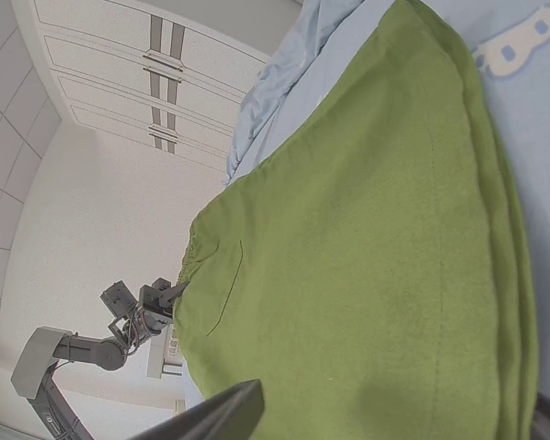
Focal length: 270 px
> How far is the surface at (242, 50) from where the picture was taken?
1.22 metres
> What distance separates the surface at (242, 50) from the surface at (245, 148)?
0.60 metres
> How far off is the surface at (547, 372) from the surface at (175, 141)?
2.51 metres
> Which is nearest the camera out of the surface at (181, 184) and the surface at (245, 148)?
The surface at (245, 148)
